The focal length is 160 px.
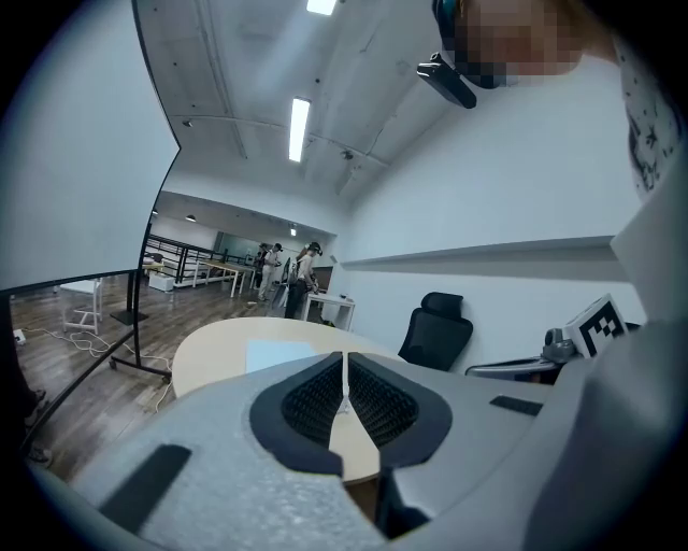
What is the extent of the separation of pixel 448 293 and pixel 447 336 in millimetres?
350

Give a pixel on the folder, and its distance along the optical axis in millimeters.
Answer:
(283,354), 485 millimeters

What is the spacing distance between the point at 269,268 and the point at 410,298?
152.96 inches

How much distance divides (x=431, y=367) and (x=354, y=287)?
2032 millimetres

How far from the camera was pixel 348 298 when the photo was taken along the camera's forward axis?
299.2 cm

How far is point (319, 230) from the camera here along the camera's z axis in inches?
147.76

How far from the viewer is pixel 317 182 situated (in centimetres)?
357.5

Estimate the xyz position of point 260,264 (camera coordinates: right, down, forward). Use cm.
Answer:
(-257.1, -27.1, 489.2)

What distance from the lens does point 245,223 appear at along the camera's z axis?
456.0 cm

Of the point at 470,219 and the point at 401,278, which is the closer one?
the point at 470,219

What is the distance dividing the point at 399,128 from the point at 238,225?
489.7cm

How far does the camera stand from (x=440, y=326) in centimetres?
99.0

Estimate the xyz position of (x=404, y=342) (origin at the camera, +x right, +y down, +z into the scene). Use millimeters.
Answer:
(497, 550, 1172)

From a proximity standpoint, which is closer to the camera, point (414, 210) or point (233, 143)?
point (414, 210)

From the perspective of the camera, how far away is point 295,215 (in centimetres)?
343.8

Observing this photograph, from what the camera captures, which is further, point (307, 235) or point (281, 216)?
point (307, 235)

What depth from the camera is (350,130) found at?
1.98 meters

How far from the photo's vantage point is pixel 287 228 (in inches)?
198.86
